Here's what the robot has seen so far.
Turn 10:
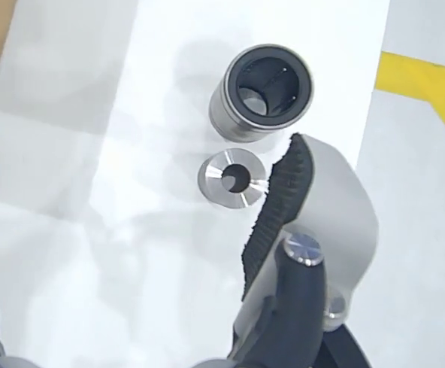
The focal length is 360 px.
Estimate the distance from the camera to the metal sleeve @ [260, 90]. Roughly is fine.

About 11 inches from the camera.

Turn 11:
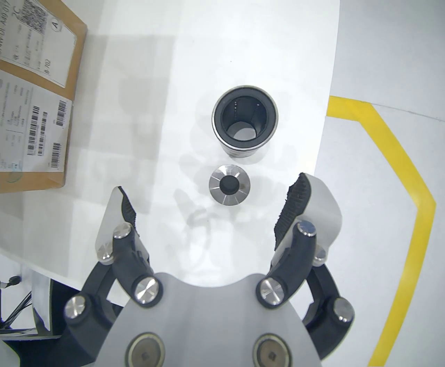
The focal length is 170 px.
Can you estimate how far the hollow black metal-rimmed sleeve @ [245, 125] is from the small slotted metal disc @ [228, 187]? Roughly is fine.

Close to 3 inches.

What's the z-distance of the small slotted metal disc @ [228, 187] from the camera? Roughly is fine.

Its depth is about 6 inches.

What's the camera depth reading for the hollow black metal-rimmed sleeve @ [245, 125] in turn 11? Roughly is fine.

Its depth is about 8 inches.

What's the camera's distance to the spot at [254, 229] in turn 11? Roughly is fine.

Somewhere near 8 inches.

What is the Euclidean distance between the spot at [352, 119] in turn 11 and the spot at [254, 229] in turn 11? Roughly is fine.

Just about 31 inches.

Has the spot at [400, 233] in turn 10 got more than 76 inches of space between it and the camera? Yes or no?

no

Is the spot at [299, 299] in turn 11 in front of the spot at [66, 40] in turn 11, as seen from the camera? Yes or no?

no

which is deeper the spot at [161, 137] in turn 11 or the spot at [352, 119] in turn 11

I think the spot at [352, 119] in turn 11.

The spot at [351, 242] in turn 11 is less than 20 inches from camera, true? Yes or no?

no

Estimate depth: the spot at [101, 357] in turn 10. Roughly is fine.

Roughly 11 inches from the viewpoint.

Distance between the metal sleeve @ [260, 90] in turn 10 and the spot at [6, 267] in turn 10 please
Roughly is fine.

~10 inches

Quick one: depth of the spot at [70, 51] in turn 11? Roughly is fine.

About 8 inches.

